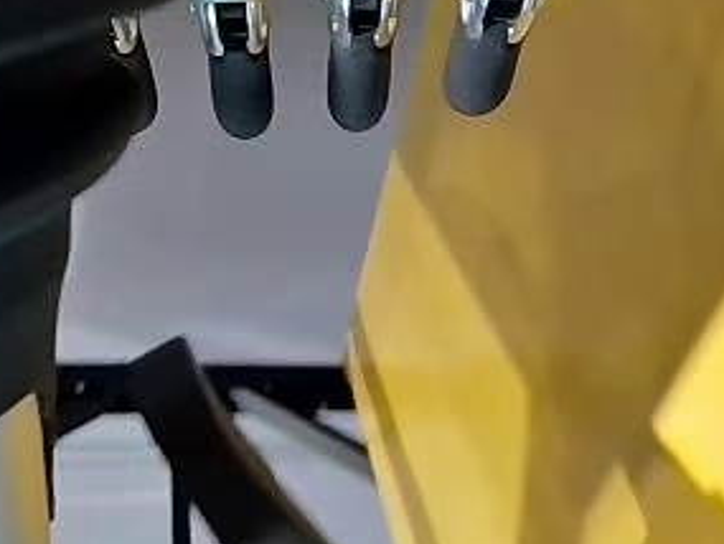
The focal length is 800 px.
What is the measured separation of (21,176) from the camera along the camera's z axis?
5.8 centimetres

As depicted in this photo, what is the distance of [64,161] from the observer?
6.0cm

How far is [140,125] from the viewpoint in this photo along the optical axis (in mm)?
71

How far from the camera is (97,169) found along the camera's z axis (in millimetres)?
64

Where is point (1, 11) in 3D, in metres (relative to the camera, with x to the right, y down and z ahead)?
(-0.023, -0.016, 0.049)

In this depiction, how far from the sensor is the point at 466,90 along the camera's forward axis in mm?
168

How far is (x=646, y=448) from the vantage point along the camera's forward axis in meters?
0.179

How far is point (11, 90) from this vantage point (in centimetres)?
5.7

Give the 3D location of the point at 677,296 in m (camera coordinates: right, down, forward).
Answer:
(0.066, 0.005, 0.172)

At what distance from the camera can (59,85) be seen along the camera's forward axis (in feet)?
0.198

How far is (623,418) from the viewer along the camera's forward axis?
18.6cm
